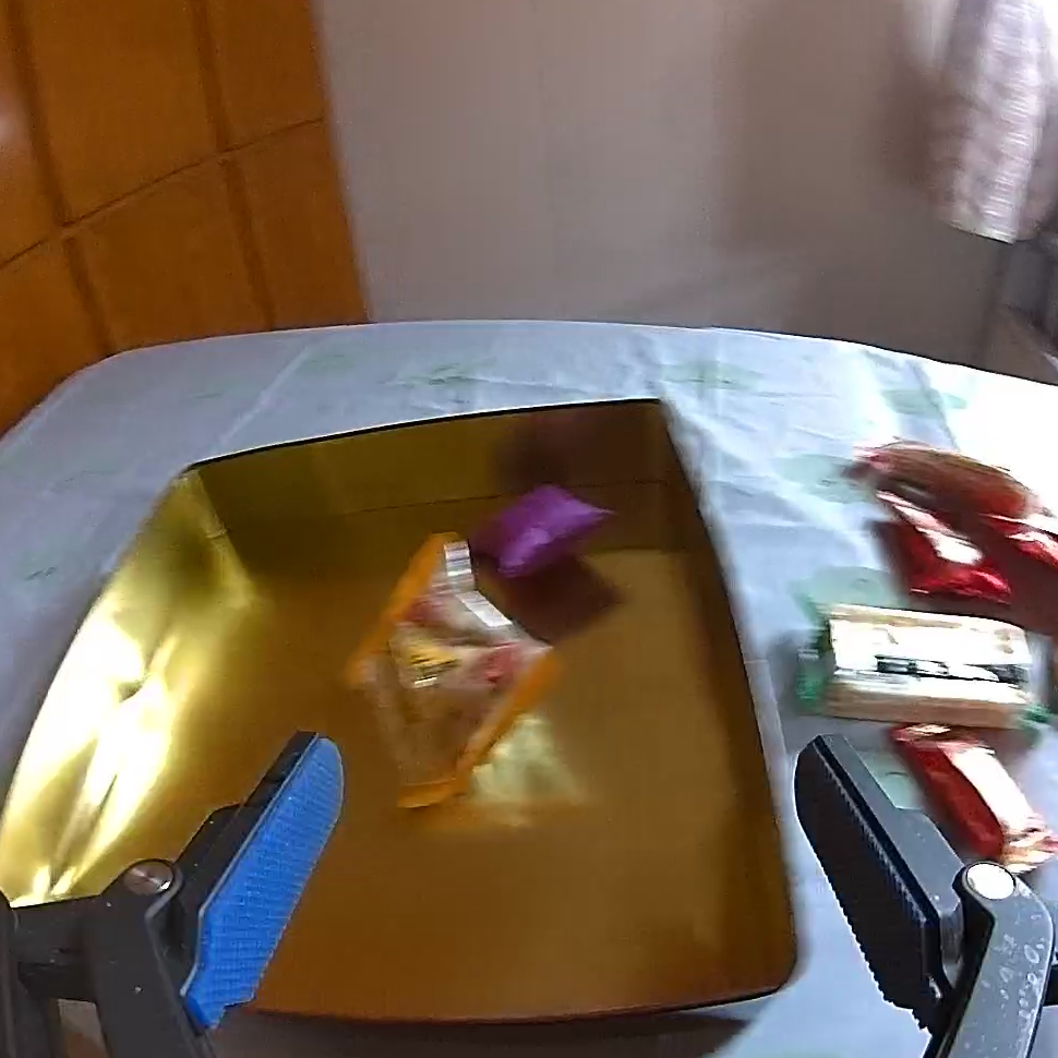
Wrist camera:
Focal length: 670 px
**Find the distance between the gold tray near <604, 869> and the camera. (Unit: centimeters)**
~20.9 cm.

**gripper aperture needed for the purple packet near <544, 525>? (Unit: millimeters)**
~48 mm.

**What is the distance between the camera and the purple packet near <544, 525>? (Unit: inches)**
~11.7 in.

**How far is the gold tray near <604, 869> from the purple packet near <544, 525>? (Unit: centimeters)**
~15.1 cm.

